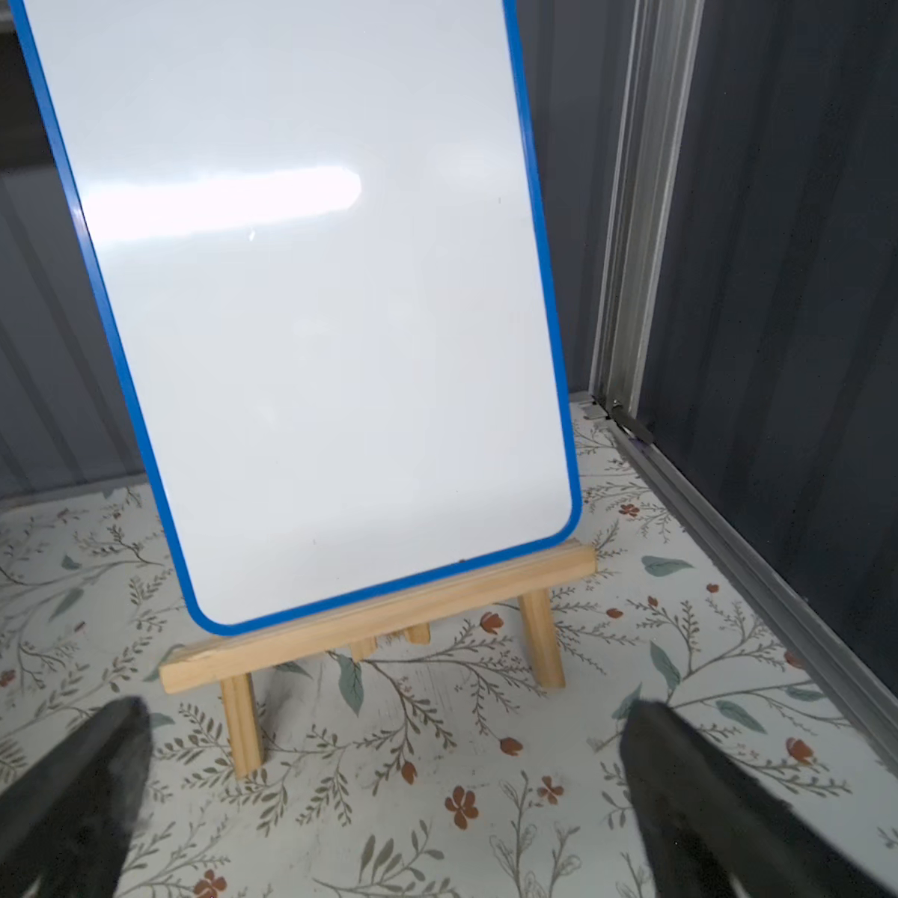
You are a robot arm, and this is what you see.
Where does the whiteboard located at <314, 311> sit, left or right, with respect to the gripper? Left
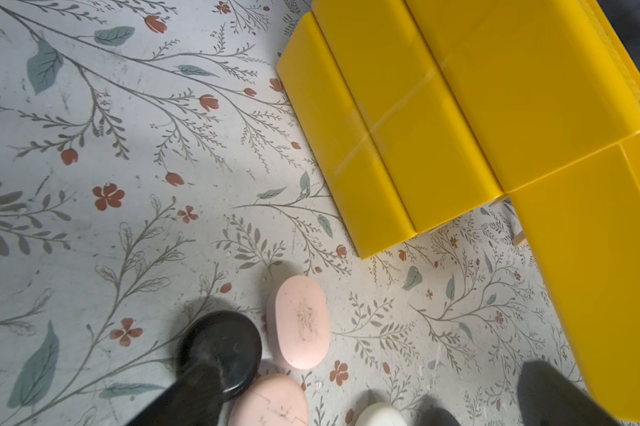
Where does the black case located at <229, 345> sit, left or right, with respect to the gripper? Left
